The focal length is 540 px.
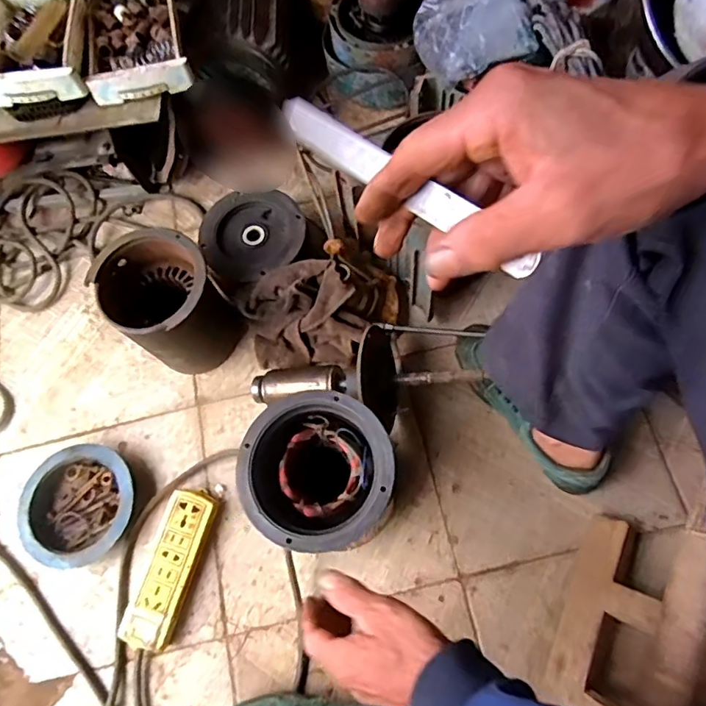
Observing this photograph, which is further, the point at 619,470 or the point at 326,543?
the point at 619,470

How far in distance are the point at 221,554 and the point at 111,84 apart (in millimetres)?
629

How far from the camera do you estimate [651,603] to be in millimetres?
605

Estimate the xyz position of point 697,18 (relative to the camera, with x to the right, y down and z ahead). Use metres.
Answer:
(0.486, -0.472, 0.738)

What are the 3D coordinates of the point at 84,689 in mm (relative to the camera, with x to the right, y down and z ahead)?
(-333, 415, 694)

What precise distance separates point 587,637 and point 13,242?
1012 millimetres

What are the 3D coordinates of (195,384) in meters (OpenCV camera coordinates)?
(-0.232, 0.045, 0.806)

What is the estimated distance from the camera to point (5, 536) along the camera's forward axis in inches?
30.01

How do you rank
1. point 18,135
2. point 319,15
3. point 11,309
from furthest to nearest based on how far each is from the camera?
1. point 319,15
2. point 11,309
3. point 18,135

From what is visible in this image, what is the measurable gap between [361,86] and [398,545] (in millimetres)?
715

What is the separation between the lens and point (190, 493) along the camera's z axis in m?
0.733

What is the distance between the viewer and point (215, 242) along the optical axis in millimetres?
738

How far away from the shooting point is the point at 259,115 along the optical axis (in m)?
0.869

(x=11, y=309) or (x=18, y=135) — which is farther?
(x=11, y=309)

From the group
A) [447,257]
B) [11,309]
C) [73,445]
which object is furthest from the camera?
[11,309]

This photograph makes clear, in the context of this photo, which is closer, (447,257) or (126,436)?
(447,257)

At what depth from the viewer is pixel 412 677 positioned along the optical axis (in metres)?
0.386

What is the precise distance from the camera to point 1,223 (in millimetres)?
919

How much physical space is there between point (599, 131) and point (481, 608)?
639 millimetres

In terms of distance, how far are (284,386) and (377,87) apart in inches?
20.36

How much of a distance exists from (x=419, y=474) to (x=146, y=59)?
2.130 feet

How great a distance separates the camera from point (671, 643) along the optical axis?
1.499ft

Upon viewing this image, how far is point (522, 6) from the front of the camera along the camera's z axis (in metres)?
0.728
